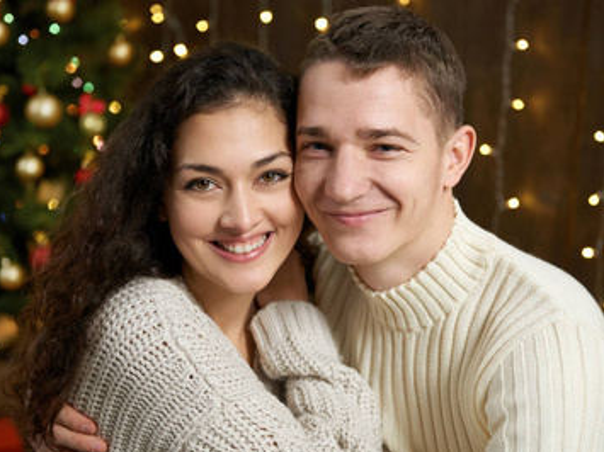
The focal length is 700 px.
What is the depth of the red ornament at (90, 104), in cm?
285.5
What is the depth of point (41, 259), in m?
2.748
